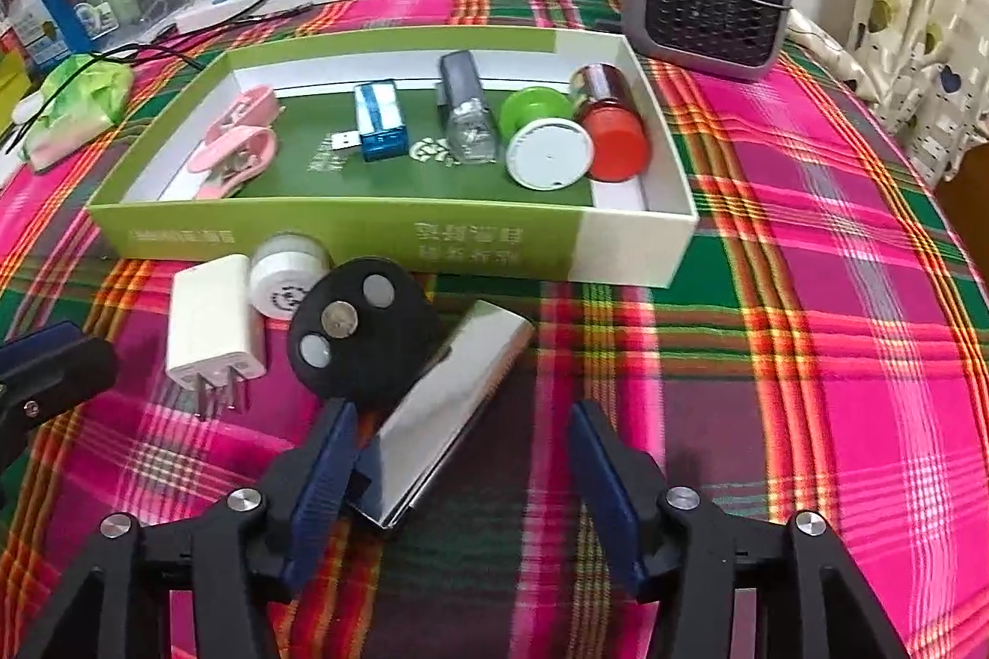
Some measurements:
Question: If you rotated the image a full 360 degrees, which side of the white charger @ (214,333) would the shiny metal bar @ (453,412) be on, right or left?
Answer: Right.

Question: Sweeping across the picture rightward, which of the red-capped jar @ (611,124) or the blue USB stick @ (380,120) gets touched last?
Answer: The red-capped jar.

